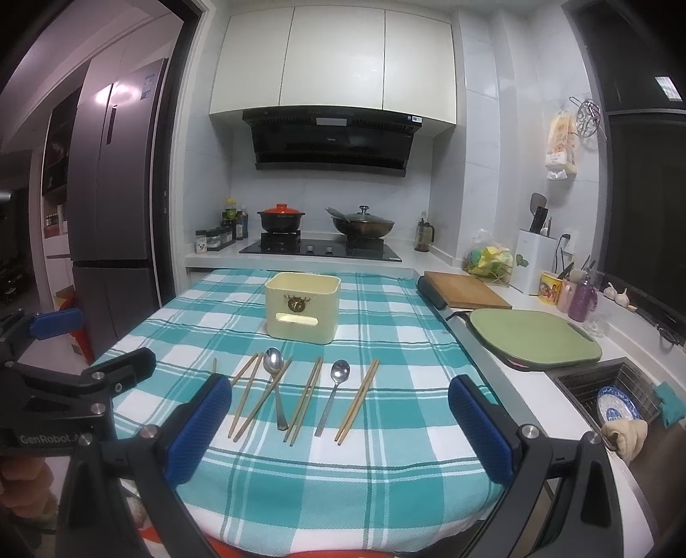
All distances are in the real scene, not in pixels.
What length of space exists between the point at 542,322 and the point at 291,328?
26.17 inches

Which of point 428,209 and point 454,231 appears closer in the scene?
point 454,231

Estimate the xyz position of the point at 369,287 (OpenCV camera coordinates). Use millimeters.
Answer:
(114, -34, 960)

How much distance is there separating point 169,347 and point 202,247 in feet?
2.380

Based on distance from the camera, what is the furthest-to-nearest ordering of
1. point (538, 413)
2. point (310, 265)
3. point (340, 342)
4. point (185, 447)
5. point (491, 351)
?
point (310, 265) → point (340, 342) → point (491, 351) → point (538, 413) → point (185, 447)

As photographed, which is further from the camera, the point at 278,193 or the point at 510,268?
the point at 278,193

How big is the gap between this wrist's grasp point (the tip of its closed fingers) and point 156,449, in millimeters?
93

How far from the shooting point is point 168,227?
36.33 inches

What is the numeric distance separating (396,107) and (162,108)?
1.064 meters

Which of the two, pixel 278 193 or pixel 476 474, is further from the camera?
pixel 278 193

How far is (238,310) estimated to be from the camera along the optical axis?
2.332ft

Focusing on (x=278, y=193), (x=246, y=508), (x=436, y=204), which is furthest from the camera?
(x=278, y=193)

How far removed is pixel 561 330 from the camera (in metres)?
0.520

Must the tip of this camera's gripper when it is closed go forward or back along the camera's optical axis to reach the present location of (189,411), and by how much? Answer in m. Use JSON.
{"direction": "back", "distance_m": 0.050}

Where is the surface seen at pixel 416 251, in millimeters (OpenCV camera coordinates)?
(445, -261, 1447)

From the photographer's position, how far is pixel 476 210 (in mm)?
1036

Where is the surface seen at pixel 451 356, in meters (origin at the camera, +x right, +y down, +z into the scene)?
(0.256, 0.135, 0.552)

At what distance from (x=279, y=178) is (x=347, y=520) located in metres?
1.612

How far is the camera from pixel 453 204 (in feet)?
3.731

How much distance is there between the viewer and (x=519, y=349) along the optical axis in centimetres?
44.1

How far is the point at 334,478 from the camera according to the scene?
0.271 metres

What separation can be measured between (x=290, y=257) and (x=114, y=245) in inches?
37.50

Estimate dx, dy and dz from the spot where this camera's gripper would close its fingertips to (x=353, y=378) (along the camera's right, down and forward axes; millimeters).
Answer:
(27, 116, 349)

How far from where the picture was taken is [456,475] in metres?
0.264

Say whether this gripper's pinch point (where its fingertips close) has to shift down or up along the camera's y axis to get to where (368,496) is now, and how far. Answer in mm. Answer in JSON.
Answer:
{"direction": "down", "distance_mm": 202}

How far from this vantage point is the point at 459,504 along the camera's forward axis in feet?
0.732

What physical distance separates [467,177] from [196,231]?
4.101ft
